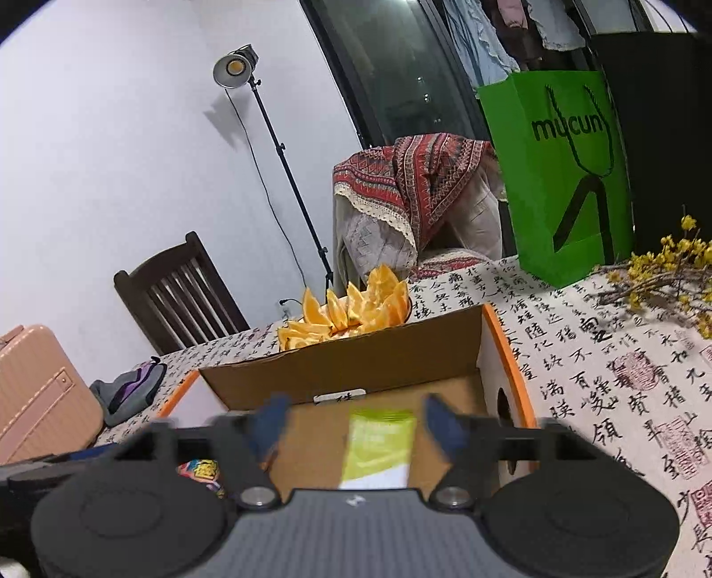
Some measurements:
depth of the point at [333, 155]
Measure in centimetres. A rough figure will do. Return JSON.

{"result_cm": 157}

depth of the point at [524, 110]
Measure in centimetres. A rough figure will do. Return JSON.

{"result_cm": 27}

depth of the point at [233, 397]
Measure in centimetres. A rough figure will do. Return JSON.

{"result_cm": 37}

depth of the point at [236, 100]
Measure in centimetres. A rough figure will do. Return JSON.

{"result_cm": 133}

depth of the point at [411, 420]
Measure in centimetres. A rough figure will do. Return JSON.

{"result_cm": 26}

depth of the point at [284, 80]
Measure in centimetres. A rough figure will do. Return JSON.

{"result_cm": 135}

